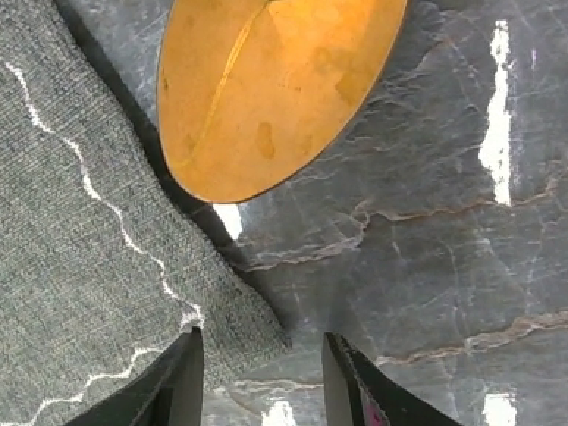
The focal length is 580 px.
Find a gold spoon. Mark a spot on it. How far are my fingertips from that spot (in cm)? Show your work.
Where the fingertips would meet: pixel (262, 351), depth: about 14.9 cm
Gold spoon: pixel (288, 13), depth: about 9.7 cm
Ahead = object depth - fingertip depth = 9.7 - 14.9 = -5.2 cm
Right of the fingertips: about 0.5 cm
Down from the fingertips: about -6.5 cm
Straight-line distance = sqrt(ahead^2 + right^2 + down^2) = sqrt((-5.2)^2 + 0.5^2 + (-6.5)^2) = 8.3 cm
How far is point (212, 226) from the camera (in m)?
0.15
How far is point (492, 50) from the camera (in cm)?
11.5
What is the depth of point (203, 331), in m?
0.16
